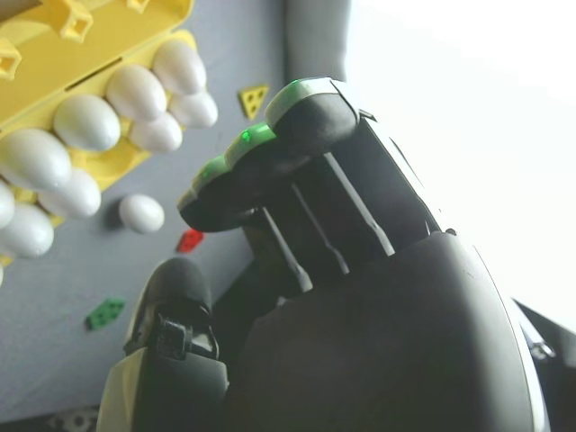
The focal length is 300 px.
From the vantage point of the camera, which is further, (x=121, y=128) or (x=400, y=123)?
(x=400, y=123)

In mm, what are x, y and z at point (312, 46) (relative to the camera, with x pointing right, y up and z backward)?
(7, 252, -407)

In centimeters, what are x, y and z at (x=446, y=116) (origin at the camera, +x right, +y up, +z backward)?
(18.1, 14.8, -38.7)

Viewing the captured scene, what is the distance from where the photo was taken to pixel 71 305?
371mm

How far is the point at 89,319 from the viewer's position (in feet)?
1.346

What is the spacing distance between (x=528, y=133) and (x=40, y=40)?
466mm

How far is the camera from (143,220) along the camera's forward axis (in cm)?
33.7

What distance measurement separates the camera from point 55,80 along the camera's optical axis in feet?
0.637

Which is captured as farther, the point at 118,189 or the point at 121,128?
the point at 118,189

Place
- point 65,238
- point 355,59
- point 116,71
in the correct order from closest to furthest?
1. point 116,71
2. point 65,238
3. point 355,59

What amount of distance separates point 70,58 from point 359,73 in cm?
32.5

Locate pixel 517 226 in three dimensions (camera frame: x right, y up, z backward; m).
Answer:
(0.310, 0.005, -0.438)

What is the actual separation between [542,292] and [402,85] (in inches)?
15.83

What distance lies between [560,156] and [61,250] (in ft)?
1.890

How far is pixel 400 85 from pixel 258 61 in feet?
0.633

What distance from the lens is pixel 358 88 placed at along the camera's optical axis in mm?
422

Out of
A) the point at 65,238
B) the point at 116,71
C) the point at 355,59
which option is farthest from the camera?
the point at 355,59

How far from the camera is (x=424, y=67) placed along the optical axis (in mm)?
357

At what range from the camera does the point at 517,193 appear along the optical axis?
40.8 centimetres

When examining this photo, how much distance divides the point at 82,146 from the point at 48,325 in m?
0.274

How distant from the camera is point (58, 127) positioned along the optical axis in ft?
0.677

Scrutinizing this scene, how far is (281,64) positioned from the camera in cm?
44.5

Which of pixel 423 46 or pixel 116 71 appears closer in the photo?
pixel 116 71
